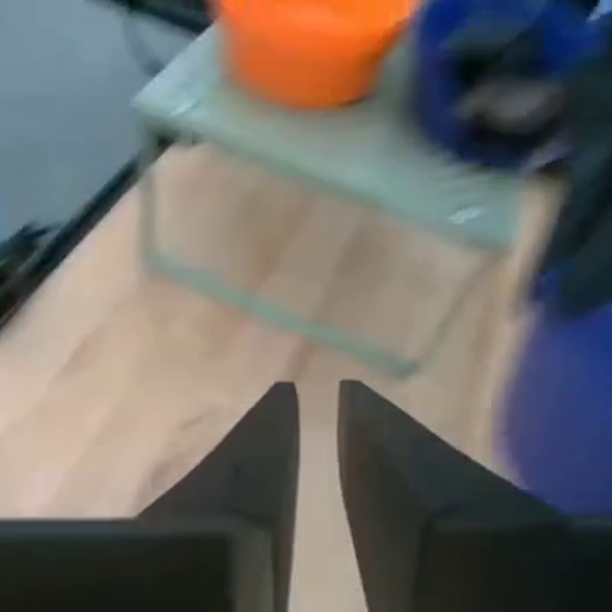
How far forward until the jaws are level with the orange bowl near x=305, y=45, in inches? Use a full sentence. In the pointing direction, the distance still to close between the jaws and the orange bowl near x=305, y=45 is 9.7 in.
